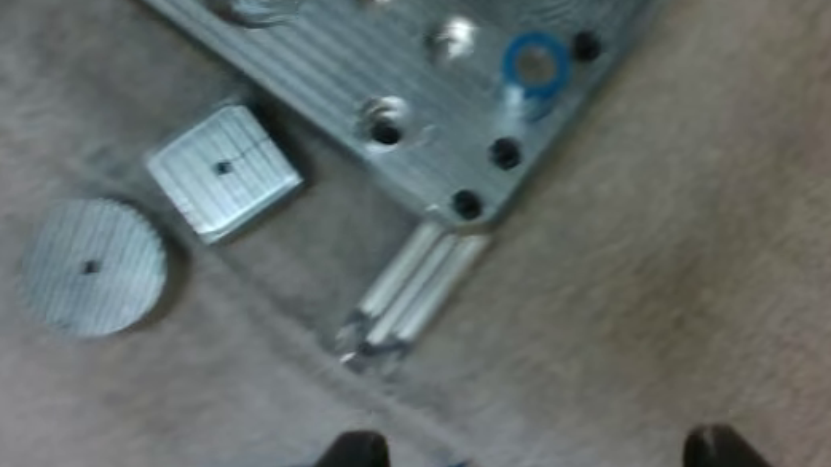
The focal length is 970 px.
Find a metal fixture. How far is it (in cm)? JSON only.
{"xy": [224, 172], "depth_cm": 34.6}
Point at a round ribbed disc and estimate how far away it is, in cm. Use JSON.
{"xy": [96, 257], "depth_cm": 34.3}
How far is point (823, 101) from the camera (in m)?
0.384
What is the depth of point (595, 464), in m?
0.372
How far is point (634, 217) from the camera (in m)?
0.379
